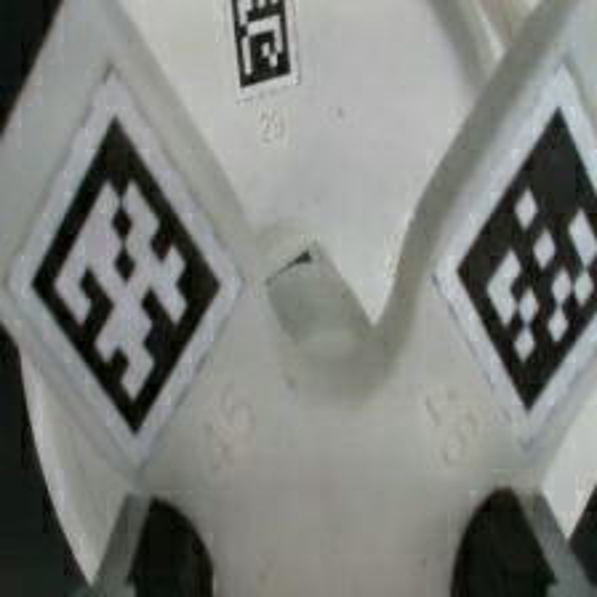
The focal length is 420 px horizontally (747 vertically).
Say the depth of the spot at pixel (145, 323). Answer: The camera is 64 millimetres from the spot at pixel (145, 323).
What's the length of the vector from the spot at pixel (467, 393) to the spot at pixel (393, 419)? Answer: They're about 12 millimetres apart.
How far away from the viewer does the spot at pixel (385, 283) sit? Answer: Looks like 175 millimetres.
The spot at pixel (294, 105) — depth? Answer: Roughly 169 millimetres from the viewpoint.
